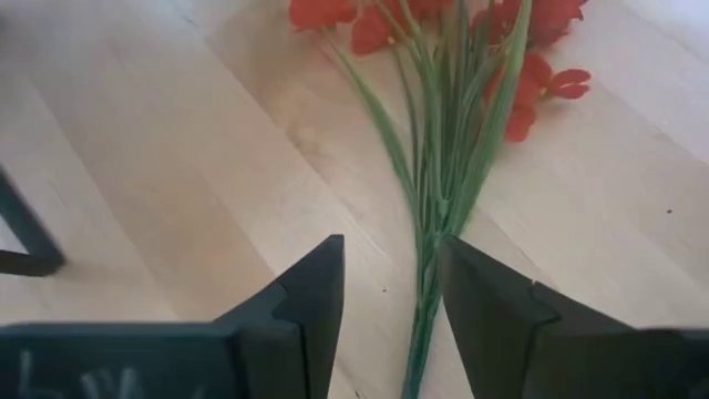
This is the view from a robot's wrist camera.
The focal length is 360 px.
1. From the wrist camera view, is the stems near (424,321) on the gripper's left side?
No
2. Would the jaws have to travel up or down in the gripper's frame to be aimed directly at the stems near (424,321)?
Down
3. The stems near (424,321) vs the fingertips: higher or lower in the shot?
Lower
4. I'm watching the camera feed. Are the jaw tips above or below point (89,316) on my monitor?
Above
